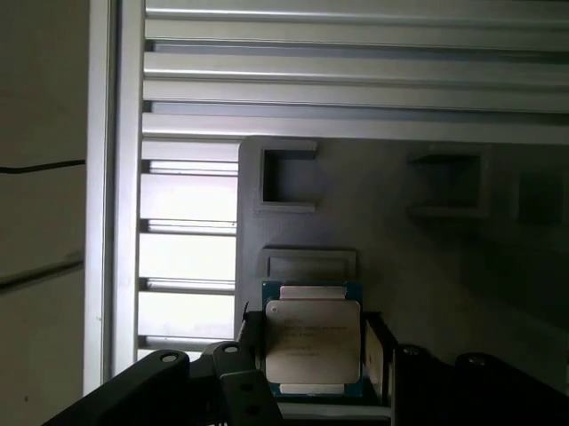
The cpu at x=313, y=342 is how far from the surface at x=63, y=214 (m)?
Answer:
1.131 m
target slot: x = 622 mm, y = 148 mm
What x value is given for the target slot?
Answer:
622 mm
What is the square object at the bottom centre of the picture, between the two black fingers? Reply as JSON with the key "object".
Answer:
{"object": "CPU"}
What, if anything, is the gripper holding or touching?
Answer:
The gripper has a square computer processor between its black fingers.
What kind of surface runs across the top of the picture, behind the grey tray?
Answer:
Ridged silver metal
